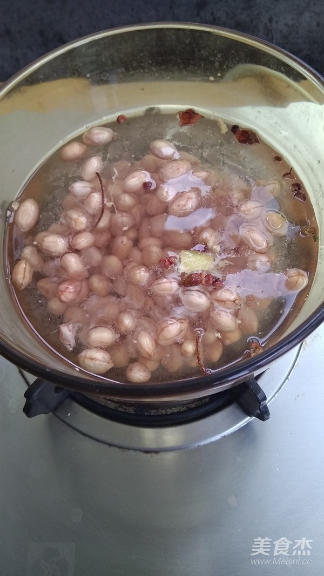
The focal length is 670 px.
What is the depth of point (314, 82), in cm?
36.0
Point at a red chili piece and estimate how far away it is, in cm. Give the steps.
Location: (201, 280)
Edges: (181, 278), (222, 282)
Size in the image = √((222 − 181)² + (282 − 278)²) = 41 px
Physical size ≈ 2.2 cm
Depth = focal length × physical size ÷ size in the image = 670 × 2.2 ÷ 41 = 36.0 cm
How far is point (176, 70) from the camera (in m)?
0.436
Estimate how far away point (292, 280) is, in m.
0.361
